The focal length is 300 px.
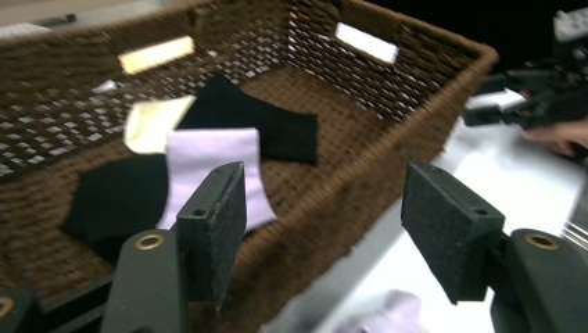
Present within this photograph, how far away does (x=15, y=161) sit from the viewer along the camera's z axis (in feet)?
0.874

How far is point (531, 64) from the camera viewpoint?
14.54 inches

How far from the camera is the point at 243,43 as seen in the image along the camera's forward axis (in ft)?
1.228

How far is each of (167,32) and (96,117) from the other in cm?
11.0

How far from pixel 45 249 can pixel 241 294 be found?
0.191m

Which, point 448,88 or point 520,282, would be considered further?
point 448,88

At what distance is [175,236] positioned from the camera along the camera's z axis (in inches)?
2.75

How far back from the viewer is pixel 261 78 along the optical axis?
41.6 cm

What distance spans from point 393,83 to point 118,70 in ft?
0.949

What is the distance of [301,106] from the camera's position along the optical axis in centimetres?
38.1

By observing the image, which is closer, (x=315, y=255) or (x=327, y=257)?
(x=315, y=255)

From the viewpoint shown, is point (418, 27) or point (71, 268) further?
point (418, 27)

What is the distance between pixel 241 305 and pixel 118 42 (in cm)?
26.2

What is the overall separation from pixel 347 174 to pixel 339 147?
0.598ft

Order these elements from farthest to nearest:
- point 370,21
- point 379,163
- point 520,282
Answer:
point 370,21 > point 379,163 > point 520,282

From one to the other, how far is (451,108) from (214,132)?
0.202 metres

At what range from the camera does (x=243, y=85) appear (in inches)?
15.81

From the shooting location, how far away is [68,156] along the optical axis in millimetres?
294

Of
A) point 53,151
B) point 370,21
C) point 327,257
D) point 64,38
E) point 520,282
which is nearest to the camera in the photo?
point 520,282

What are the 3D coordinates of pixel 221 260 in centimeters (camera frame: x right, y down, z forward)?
(-1.9, 2.5, 7.8)

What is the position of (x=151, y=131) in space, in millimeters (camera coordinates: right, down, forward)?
(-144, -35, 305)

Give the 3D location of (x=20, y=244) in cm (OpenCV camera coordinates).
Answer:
(-21.0, 6.1, 23.0)

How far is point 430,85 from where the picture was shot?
1.033 ft
